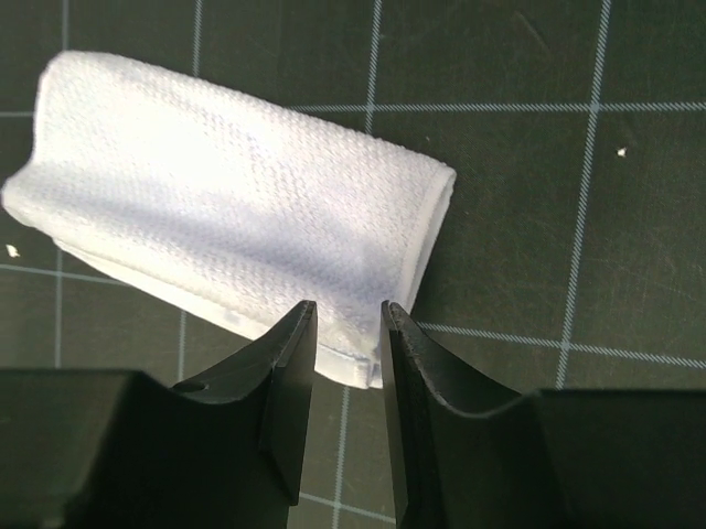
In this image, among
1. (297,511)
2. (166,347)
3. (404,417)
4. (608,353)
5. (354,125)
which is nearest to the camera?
(404,417)

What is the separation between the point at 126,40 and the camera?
267 mm

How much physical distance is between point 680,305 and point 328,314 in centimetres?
15.5

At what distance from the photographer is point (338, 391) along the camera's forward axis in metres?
0.24

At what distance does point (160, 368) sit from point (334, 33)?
22.3 centimetres

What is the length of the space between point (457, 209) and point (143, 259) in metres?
0.17

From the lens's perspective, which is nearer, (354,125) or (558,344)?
(558,344)

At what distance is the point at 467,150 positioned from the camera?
208mm

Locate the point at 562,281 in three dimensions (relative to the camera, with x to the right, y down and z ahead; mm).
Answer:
(96, 8, 199)

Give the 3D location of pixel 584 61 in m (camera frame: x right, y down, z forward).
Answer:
(0.102, -0.091, 0.191)

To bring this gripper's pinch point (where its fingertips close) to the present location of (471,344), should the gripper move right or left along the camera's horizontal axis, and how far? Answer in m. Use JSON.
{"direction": "right", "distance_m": 0.060}

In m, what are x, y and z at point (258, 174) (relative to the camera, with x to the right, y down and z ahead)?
(-0.051, -0.047, 0.229)

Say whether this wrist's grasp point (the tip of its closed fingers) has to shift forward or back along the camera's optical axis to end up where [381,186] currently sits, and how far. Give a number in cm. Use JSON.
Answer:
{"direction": "forward", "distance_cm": 6.0}

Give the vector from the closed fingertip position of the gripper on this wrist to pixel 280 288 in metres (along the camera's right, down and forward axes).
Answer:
(-0.033, -0.006, 0.063)

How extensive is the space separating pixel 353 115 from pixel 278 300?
103mm

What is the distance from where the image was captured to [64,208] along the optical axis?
236mm

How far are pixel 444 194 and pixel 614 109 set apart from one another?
0.270 feet

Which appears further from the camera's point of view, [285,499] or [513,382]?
[513,382]

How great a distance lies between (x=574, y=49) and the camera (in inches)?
7.54

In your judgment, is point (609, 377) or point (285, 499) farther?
point (609, 377)

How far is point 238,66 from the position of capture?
24.4 centimetres

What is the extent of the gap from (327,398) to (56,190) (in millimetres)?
192

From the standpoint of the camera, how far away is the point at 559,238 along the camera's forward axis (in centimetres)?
19.8

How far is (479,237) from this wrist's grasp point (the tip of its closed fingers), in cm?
9.2

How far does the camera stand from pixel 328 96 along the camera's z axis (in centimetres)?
22.8

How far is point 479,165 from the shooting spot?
8.15 inches

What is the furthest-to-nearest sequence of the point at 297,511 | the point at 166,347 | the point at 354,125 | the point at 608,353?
the point at 166,347
the point at 297,511
the point at 354,125
the point at 608,353
